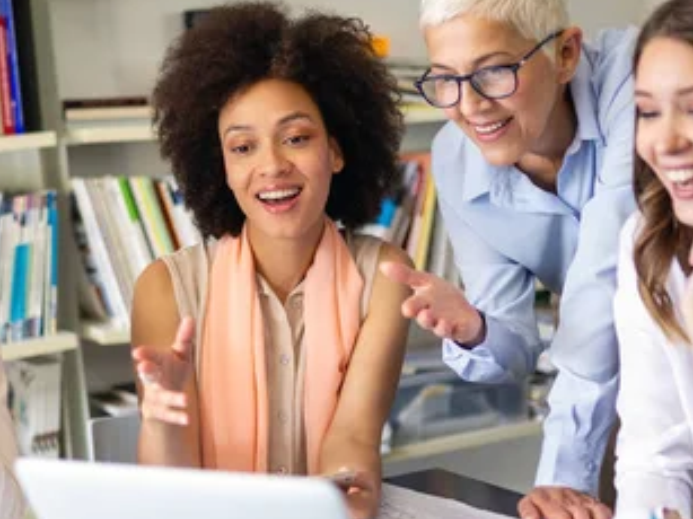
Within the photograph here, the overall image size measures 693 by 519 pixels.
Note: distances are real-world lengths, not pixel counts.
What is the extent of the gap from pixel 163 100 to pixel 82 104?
0.86 meters

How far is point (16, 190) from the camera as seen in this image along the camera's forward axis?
3.25m

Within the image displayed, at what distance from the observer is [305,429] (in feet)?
7.11

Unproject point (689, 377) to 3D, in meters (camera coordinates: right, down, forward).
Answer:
(0.40, 0.14, 1.68)

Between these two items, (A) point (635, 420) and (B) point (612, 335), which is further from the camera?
(B) point (612, 335)

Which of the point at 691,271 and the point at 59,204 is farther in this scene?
the point at 59,204

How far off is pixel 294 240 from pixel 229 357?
212 millimetres

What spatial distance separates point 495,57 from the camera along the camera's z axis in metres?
2.12

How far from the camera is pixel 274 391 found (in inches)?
86.7

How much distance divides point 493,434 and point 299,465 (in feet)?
4.49

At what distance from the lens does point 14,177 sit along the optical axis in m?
3.27

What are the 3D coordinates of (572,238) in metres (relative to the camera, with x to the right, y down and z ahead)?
(0.37, -0.03, 2.35)

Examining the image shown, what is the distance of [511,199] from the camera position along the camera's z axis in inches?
91.6

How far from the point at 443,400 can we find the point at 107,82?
109 centimetres

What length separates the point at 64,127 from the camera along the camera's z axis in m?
3.17

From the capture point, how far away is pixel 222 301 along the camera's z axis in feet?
7.25

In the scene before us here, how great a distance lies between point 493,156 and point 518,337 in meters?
0.30

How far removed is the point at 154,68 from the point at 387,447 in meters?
1.06

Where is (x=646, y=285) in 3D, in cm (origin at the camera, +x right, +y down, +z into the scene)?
(36, 3, 173)

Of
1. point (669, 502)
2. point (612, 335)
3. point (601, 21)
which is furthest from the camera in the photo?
point (601, 21)

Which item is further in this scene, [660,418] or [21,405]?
[21,405]

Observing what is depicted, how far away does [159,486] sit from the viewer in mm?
1113

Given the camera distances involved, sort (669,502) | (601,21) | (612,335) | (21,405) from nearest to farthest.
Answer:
(669,502) → (612,335) → (21,405) → (601,21)
